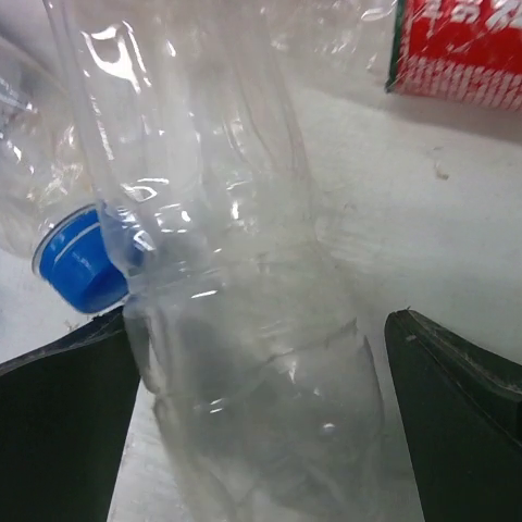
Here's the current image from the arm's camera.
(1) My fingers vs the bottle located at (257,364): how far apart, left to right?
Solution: Left 3 millimetres
